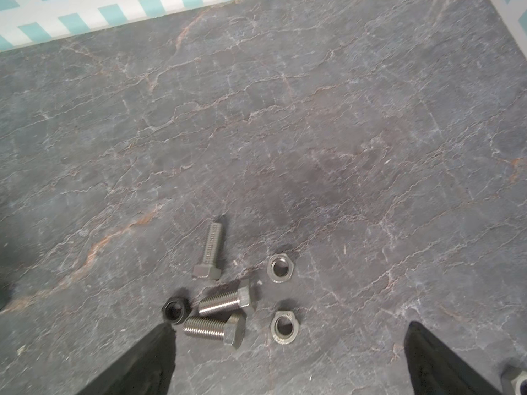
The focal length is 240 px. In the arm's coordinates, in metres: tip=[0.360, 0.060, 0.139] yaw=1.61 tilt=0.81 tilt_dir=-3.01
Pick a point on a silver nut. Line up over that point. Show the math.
Silver nut: at (283, 327)
Where the gripper would land: (300, 313)
Error right in the picture ≈ -0.015 m
Error up in the picture ≈ -0.010 m
Picture right, in the arm's axes = (cos(yaw), sin(yaw)) = (cos(1.61), sin(1.61)) = (-0.039, 0.999)
Picture up, in the arm's axes = (-sin(yaw), cos(yaw)) = (-0.999, -0.039)
Move = error right × picture right + error up × picture up = -0.015 × (-0.039, 0.999) + (-0.010) × (-0.999, -0.039) = (0.011, -0.015) m
Target = tip + move = (0.360, 0.060) + (0.011, -0.015) = (0.371, 0.045) m
Distance to move = √(0.011² + (-0.015)²) = 0.019 m
Lined up already (within 0.02 m)? 0.019 < 0.02, so yes
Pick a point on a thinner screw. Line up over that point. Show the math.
Thinner screw: at (209, 250)
Where the gripper would land: (300, 313)
Error right in the picture ≈ -0.084 m
Error up in the picture ≈ 0.052 m
Picture right, in the arm's axes = (cos(yaw), sin(yaw)) = (cos(1.61), sin(1.61)) = (-0.039, 0.999)
Picture up, in the arm's axes = (-sin(yaw), cos(yaw)) = (-0.999, -0.039)
Move = error right × picture right + error up × picture up = -0.084 × (-0.039, 0.999) + 0.052 × (-0.999, -0.039) = (-0.049, -0.086) m
Target = tip + move = (0.360, 0.060) + (-0.049, -0.086) = (0.311, -0.026) m
Distance to move = √((-0.049)² + (-0.086)²) = 0.099 m
Lined up already (within 0.02 m)? 0.099 ≥ 0.02, so no
